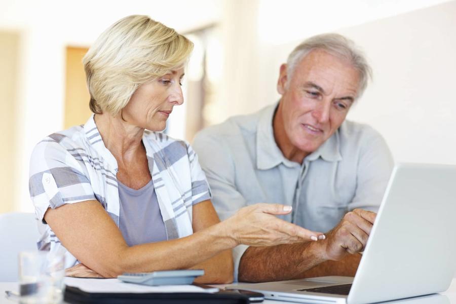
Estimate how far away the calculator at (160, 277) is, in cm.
166.6
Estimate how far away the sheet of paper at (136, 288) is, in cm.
163.3
